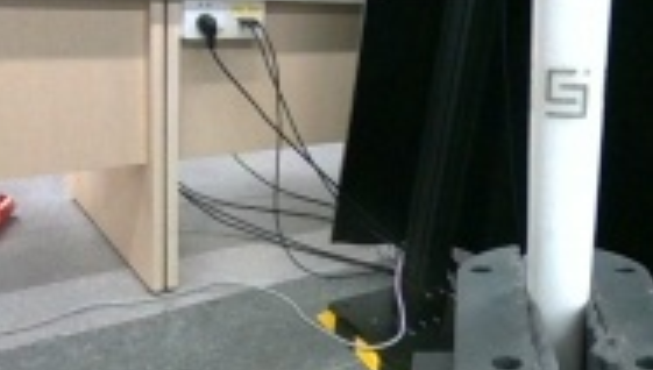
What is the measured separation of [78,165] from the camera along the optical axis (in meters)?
1.679

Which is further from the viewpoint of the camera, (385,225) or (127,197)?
(127,197)

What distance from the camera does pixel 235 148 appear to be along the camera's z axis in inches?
71.24

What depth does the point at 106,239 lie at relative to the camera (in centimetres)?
210.2

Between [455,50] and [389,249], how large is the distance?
78.6cm

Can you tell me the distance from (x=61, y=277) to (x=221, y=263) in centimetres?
36.5

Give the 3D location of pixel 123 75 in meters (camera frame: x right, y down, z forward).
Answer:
(-0.385, -0.212, 1.636)

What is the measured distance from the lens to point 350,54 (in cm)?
184.6

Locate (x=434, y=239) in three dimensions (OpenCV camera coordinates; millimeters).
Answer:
(241, 119, 1668)

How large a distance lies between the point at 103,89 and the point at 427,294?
0.794 m

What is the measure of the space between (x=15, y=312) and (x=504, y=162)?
1096 mm

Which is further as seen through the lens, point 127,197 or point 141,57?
point 127,197

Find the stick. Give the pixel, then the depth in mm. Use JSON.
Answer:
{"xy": [570, 50], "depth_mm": 83}

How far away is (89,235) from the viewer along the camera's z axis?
2.121 meters

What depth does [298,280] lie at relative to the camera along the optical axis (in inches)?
78.01

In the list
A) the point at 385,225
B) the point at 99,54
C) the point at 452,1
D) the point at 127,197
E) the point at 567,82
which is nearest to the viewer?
the point at 567,82

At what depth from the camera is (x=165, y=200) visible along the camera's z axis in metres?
1.800

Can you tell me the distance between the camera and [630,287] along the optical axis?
92mm
